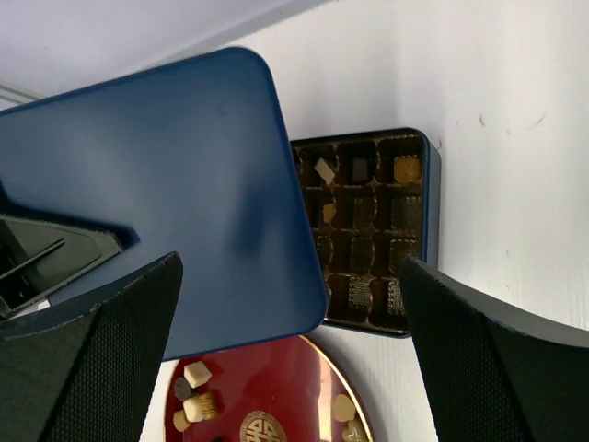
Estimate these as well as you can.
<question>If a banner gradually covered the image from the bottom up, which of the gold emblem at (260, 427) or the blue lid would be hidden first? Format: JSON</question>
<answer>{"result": "the gold emblem"}</answer>
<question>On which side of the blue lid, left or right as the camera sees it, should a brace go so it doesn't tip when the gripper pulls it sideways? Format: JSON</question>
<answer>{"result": "right"}</answer>
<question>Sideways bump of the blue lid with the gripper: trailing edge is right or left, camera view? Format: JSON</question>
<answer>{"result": "right"}</answer>
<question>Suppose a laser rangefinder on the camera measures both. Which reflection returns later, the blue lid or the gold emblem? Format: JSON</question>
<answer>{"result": "the gold emblem"}</answer>
